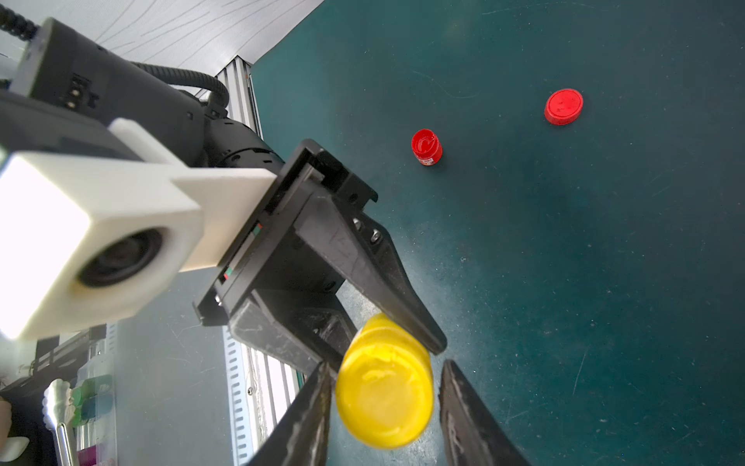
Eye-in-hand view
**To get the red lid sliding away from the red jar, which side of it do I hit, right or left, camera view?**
left

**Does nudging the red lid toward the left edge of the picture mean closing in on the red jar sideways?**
yes

